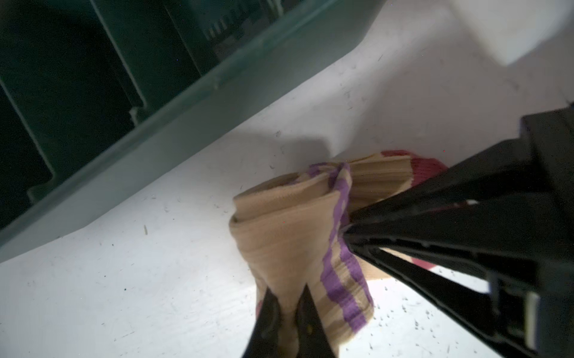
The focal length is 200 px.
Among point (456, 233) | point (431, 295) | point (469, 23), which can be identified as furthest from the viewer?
point (469, 23)

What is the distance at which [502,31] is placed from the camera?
0.360 feet

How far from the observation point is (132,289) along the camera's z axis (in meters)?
0.183

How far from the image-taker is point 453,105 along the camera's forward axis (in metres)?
0.119

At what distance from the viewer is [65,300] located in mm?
201

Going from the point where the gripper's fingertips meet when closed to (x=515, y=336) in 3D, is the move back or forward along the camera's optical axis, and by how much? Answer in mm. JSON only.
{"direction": "back", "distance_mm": 26}

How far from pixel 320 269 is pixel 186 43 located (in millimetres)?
160

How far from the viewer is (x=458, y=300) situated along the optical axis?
0.085m

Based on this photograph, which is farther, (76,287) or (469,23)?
(76,287)

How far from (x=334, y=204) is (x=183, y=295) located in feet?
0.534

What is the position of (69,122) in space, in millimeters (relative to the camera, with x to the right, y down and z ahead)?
(-117, -27, 108)

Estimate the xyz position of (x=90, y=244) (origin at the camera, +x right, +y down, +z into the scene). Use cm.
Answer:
(-17.8, 5.8, 18.3)

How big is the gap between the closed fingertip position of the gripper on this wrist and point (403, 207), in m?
0.069

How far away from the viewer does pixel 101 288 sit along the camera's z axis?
0.189 metres

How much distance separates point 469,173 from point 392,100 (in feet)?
0.199

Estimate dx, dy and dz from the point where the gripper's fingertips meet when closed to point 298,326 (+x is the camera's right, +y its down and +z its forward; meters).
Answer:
(0.005, -0.002, -0.025)

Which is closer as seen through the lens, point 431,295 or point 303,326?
point 303,326

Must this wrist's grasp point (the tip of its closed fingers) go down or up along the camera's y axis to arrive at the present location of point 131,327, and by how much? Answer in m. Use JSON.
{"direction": "down", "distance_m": 0.083}

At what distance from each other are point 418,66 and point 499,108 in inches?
2.00

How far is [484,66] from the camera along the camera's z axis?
11.3 centimetres

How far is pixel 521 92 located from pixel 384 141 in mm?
75

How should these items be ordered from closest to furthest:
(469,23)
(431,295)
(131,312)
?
(431,295)
(469,23)
(131,312)

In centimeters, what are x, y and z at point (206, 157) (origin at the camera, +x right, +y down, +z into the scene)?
(-5.9, -1.3, 15.0)

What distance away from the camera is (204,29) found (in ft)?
0.447

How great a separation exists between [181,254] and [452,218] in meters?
0.182

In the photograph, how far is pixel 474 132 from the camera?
11.9cm

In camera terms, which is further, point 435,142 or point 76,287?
point 76,287
